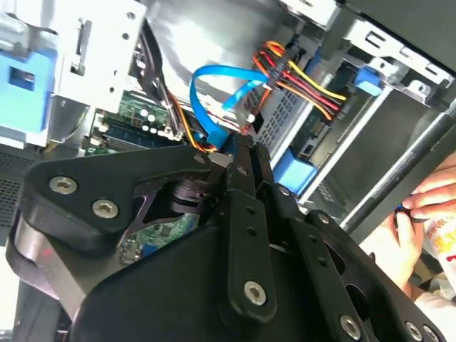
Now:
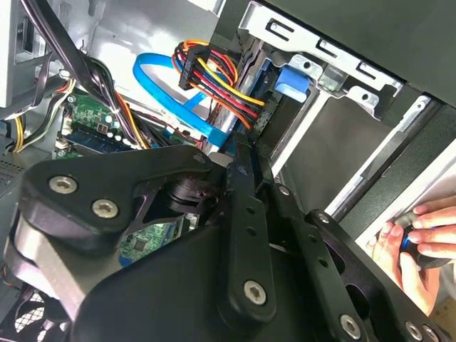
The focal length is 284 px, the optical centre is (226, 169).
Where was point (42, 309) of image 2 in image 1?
hidden
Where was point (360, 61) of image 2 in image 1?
[429, 62]
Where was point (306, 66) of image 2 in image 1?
[381, 66]
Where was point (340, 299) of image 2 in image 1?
on the gripper
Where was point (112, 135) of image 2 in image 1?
[147, 128]
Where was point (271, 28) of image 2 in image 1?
[368, 38]
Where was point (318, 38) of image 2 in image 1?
[403, 45]
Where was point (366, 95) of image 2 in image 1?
[421, 87]
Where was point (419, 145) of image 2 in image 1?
out of view
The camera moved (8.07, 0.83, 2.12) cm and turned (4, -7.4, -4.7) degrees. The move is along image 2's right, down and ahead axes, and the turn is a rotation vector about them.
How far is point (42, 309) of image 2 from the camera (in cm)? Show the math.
Same point in image 1: hidden, so can't triangulate
Depth by eye ~ 32.7 cm
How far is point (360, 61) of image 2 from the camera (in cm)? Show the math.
Same point in image 1: (429, 62)
Lens distortion: small
With the camera's turn undone = (429, 62) rotated by (-4, 7.4, 4.7) degrees = (493, 93)
Parallax in x = 493 - 360 = 133 px
Pixels from centre = 493 - 226 = 267 px
Depth = (focal length * move right - pixels from centre * move ahead) / parallax = (284 * 8.07 - 267 * 2.12) / 133 = (2291.88 - 566.04) / 133 = 1725.84 / 133 = 13.0 cm
